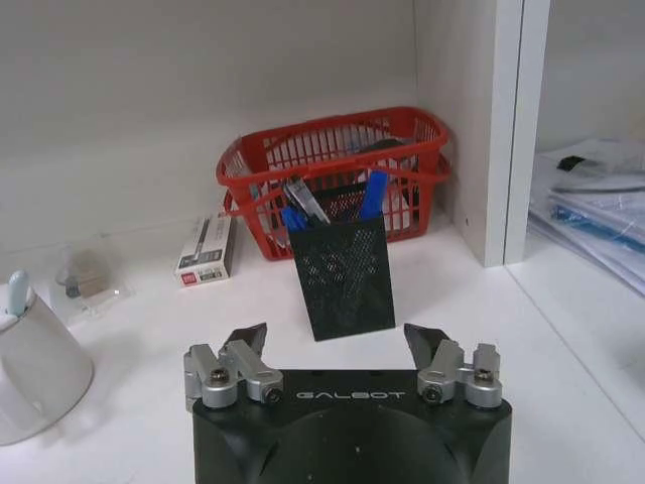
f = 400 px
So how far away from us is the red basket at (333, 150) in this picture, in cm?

52.1 cm.

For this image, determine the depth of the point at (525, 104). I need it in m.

0.294 m.

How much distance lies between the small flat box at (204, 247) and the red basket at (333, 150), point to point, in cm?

20.8 cm.

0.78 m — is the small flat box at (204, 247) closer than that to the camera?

Yep.

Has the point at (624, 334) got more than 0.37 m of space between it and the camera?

Nope.

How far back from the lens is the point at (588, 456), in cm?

21.8 cm.

